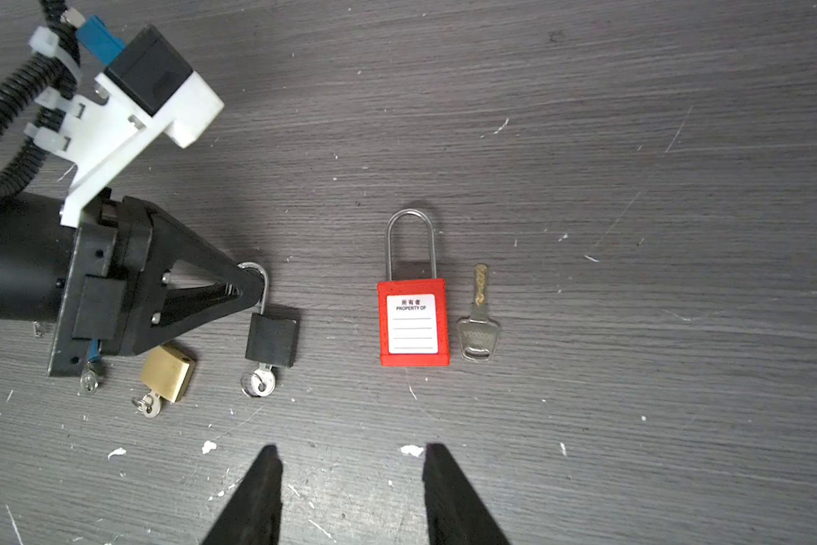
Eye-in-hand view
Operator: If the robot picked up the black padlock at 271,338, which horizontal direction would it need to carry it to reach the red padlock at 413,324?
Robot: right
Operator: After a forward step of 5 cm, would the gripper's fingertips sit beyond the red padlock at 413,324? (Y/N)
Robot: N
